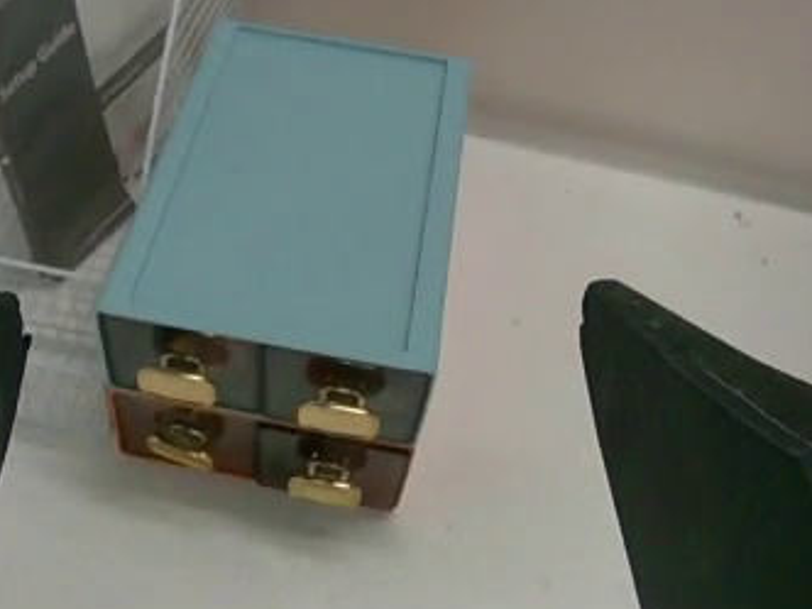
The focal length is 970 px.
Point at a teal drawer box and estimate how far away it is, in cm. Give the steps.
Position in the image: (272, 294)
Edge pixels: (142, 205), (448, 256)
Apparent size = √((448 − 142)² + (256 − 205)²) = 310 px
True size ≈ 15.8 cm
Distance = focal length × true size / apparent size = 970 × 15.8 / 310 = 49.4 cm
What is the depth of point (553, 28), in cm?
71.7
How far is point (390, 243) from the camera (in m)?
0.495
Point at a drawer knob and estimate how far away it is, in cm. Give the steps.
Position in the image: (326, 480)
Edge pixels: (298, 476), (360, 489)
Apparent size = √((360 − 298)² + (489 − 476)²) = 63 px
True size ≈ 3.4 cm
Distance = focal length × true size / apparent size = 970 × 3.4 / 63 = 52.3 cm
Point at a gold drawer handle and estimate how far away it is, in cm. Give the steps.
Position in the image: (338, 412)
Edge pixels: (303, 403), (377, 418)
Apparent size = √((377 − 303)² + (418 − 403)²) = 76 px
True size ≈ 3.6 cm
Distance = focal length × true size / apparent size = 970 × 3.6 / 76 = 45.9 cm
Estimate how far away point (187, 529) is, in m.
0.534
